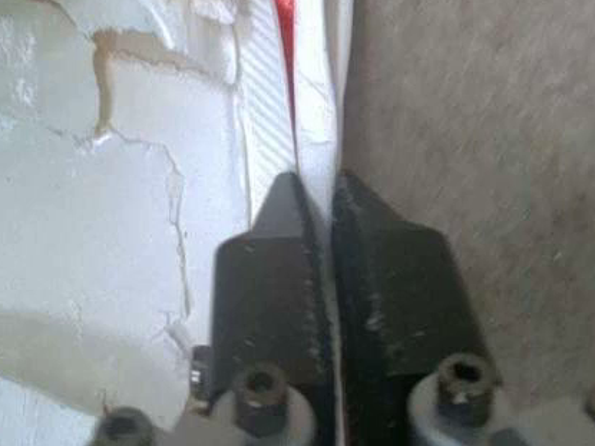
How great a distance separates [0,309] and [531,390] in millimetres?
108

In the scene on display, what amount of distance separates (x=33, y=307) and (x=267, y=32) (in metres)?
0.063

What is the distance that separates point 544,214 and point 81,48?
0.097 metres

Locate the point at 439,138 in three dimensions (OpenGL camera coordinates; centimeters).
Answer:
(2.9, 1.3, -14.6)

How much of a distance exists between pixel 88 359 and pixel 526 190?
0.299 feet

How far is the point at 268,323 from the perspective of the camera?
10.1 centimetres

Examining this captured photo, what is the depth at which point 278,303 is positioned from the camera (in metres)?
0.104

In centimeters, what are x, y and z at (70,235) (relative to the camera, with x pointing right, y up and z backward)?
(-4.6, -0.2, -14.1)

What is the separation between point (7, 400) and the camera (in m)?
0.132

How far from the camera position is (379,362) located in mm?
99

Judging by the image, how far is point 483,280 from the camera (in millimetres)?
144

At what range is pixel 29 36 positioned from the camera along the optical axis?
140 mm

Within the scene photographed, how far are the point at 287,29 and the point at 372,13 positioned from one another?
2.1 cm

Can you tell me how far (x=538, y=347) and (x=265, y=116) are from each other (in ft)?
0.211

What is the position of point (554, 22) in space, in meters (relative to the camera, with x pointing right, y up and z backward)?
(0.052, 0.031, -0.145)

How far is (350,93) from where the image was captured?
14.9 centimetres

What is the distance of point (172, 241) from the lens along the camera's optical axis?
138mm

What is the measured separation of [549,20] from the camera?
145 millimetres
